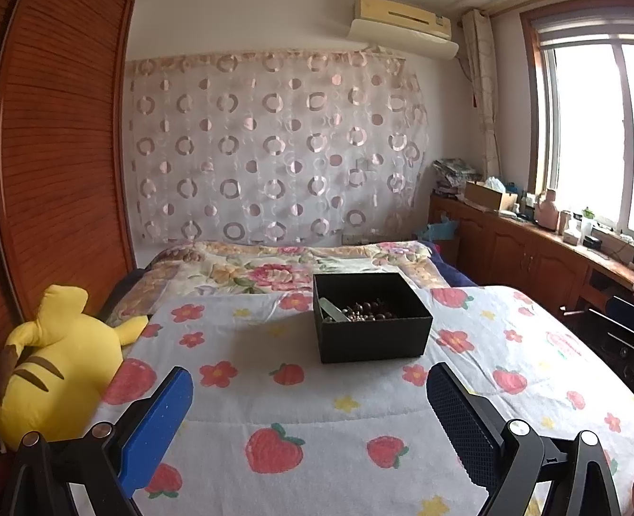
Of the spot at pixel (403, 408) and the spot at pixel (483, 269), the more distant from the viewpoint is the spot at pixel (483, 269).
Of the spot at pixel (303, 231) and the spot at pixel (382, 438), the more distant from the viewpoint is the spot at pixel (303, 231).
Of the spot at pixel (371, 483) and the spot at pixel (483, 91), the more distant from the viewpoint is the spot at pixel (483, 91).
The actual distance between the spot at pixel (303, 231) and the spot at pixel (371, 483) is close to 2.10 m.
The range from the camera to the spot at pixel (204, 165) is 1.94 m.
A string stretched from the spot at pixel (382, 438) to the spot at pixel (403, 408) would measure 0.04 m.
